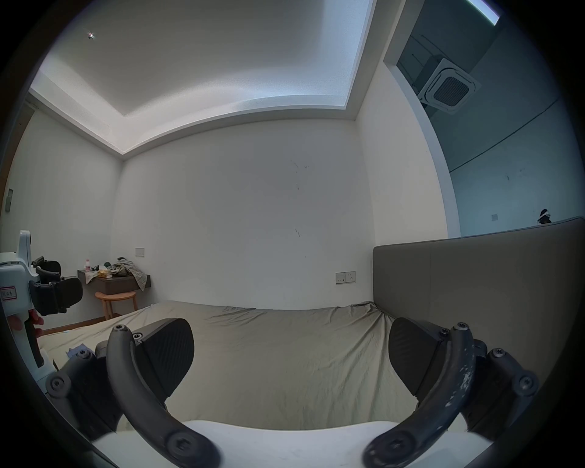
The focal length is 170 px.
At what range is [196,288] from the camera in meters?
1.427

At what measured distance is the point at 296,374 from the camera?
53.7 centimetres

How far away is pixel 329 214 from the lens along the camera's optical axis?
1461 mm

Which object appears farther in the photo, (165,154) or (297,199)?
(165,154)

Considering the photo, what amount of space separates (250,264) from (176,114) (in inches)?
84.37

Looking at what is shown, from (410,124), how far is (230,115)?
1.663 meters

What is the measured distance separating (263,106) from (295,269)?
1727 millimetres

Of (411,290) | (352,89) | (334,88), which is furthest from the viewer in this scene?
(334,88)

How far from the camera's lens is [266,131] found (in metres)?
1.581

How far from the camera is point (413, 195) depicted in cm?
84.1

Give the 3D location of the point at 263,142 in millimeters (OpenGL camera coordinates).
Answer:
(-293, 927, -1565)

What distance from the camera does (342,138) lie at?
1.545 metres

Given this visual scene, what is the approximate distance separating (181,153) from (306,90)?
1615 millimetres

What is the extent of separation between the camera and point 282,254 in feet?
4.717

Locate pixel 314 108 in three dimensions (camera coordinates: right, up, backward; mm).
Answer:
(226, 1275, -1446)

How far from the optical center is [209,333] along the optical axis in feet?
2.857

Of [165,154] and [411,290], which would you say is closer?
[411,290]

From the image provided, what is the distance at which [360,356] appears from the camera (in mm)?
615

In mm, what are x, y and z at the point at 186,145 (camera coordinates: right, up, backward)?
(-1240, 1041, -1605)

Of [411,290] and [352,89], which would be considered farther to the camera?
[352,89]

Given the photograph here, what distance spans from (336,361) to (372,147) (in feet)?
5.161

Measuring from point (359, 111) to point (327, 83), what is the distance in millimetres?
526

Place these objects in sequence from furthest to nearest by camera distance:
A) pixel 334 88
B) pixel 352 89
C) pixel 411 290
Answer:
pixel 334 88
pixel 352 89
pixel 411 290
